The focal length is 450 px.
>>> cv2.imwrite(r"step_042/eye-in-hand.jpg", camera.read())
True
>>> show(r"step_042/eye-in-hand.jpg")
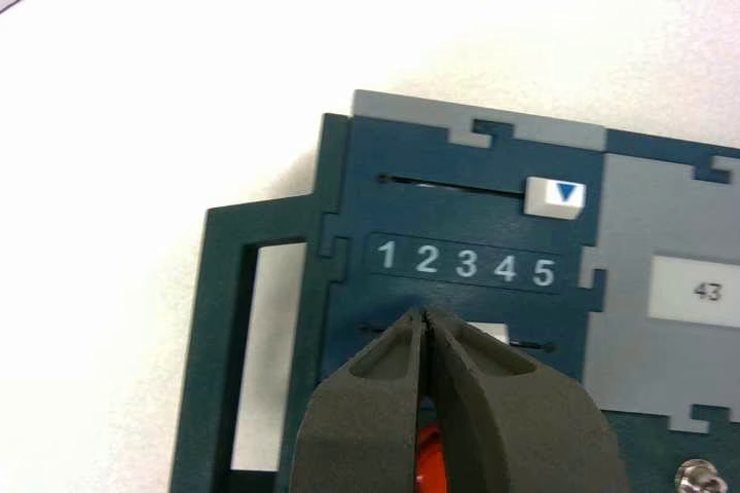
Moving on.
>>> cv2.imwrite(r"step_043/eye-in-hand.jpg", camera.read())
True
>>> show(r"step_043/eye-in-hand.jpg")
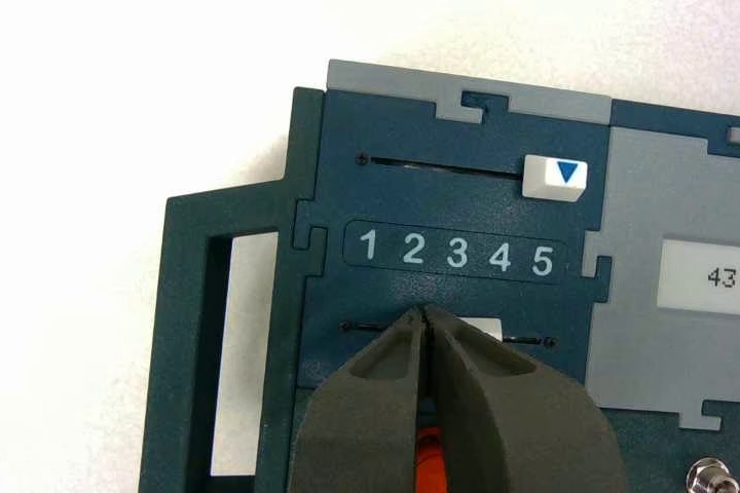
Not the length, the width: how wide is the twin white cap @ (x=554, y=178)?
Approx. 1.9 cm
